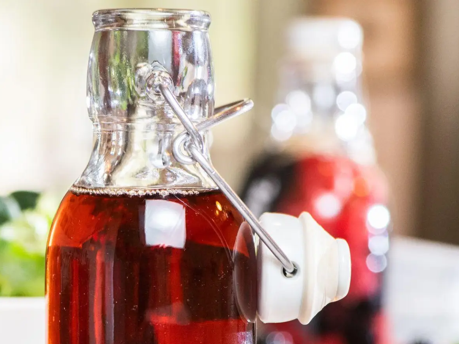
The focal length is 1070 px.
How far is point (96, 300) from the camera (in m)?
0.282
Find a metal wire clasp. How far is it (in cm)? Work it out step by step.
Location: (198, 155)
Edge pixels: (166, 80), (289, 275)
Size in pixels = √((289 - 166)² + (275 - 80)²) = 231 px
Real size ≈ 6.3 cm
Depth = focal length × real size / size in pixels = 1070 × 6.3 / 231 = 29.2 cm
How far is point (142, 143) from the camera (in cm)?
29.9
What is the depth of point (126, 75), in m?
0.287
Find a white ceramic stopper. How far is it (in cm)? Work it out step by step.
Location: (309, 265)
Edge pixels: (293, 319), (308, 213)
Size in pixels = √((308 - 293)² + (319 - 213)²) = 107 px
Real size ≈ 2.9 cm
Depth = focal length × real size / size in pixels = 1070 × 2.9 / 107 = 29.0 cm
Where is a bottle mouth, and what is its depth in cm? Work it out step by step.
Location: (150, 19)
Edge pixels: (93, 19), (209, 20)
Size in pixels = √((209 - 93)² + (20 - 19)²) = 116 px
Real size ≈ 3.2 cm
Depth = focal length × real size / size in pixels = 1070 × 3.2 / 116 = 29.5 cm
